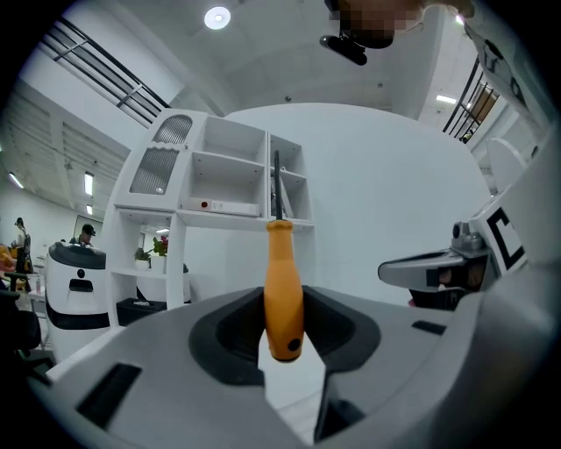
Input: Looking at this photo, is the upright screwdriver at x=283, y=288 or point x=179, y=214 farther from where the picture was taken?
Output: point x=179, y=214
Input: Point x=302, y=299: more than 5 centimeters from the lens or not? Answer yes or no.
Output: yes
Input: Estimate how far from the lens point x=233, y=204 is.
Output: about 54.2 centimeters
Input: Tell me how much more distant point x=240, y=274 is than point x=206, y=212.
Output: about 56.1 centimeters
